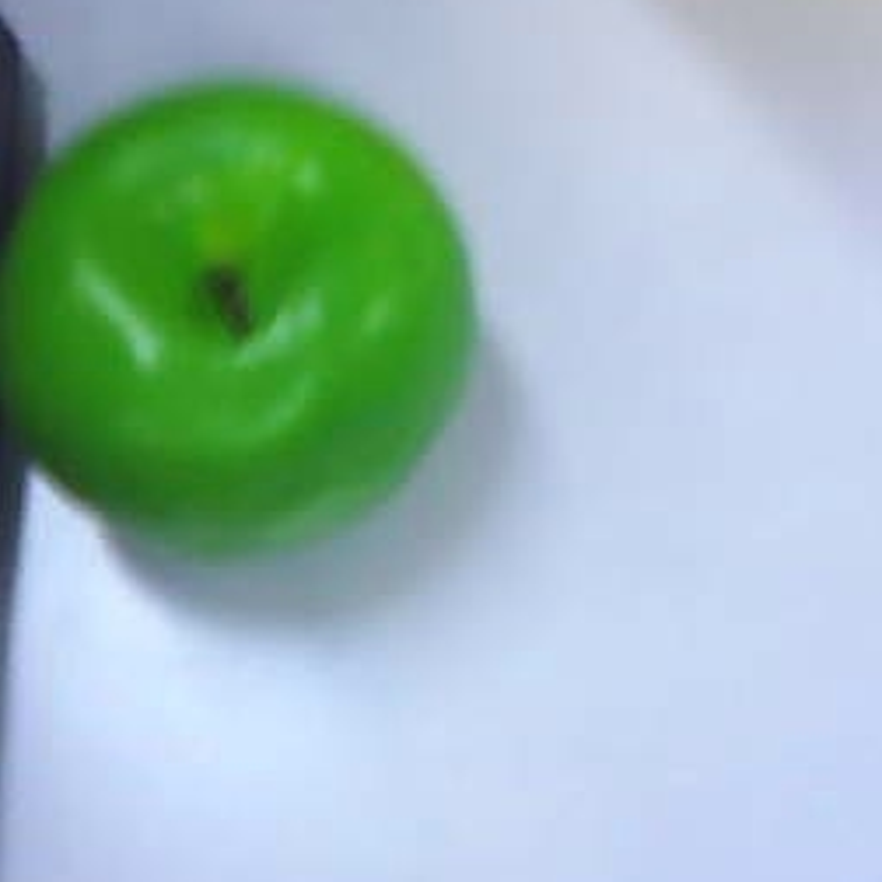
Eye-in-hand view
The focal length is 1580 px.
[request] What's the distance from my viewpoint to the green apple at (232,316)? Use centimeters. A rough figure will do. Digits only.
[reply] 24
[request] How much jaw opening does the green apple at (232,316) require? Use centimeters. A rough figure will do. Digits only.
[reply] 7
